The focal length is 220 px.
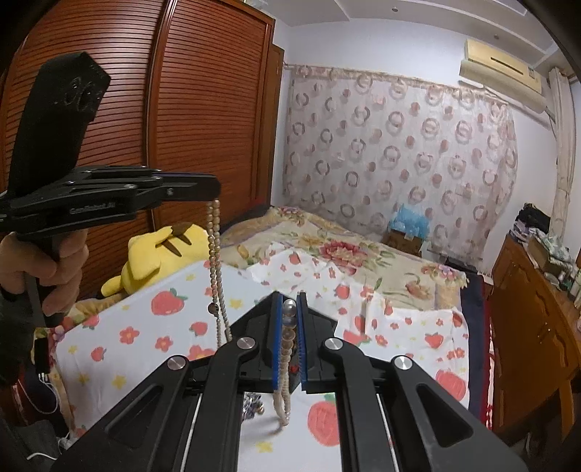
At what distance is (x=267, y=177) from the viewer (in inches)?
91.41

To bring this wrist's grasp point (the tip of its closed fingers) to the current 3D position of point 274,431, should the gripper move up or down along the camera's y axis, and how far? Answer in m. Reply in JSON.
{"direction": "down", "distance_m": 0.213}

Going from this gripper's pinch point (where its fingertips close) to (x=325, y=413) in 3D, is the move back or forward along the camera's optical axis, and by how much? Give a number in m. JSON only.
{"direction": "forward", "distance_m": 0.120}

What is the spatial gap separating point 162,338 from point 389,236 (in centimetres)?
183.6

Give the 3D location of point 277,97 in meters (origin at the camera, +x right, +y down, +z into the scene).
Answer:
(-0.124, -1.496, 1.919)

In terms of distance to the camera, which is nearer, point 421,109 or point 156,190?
point 156,190

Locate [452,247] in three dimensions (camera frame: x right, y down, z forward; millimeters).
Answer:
(1490, 21, 1654)

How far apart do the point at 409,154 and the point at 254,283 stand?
6.033 feet

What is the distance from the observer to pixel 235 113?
1.060 m

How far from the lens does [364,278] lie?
3.444 feet

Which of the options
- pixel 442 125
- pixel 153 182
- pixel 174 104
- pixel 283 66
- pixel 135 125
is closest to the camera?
pixel 153 182

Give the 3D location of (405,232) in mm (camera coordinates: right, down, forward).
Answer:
(987, -104, 1732)

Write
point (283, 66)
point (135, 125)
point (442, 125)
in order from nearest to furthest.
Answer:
point (135, 125)
point (442, 125)
point (283, 66)

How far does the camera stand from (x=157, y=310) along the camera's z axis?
1.281 ft

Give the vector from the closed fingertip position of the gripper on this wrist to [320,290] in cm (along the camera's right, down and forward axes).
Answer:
(12.6, 14.6, 76.0)

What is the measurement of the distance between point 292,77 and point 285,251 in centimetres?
196.3

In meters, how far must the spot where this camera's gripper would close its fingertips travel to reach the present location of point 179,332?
0.327

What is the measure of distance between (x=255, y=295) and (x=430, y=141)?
1.923 m

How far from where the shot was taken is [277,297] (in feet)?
0.373

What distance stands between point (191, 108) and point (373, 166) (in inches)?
63.42

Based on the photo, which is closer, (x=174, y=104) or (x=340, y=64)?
(x=174, y=104)

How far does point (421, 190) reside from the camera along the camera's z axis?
1.710 meters

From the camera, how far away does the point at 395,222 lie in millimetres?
1866

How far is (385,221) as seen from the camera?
2.001 meters

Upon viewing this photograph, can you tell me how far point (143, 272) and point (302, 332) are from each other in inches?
27.32

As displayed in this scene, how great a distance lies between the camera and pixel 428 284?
101.6cm
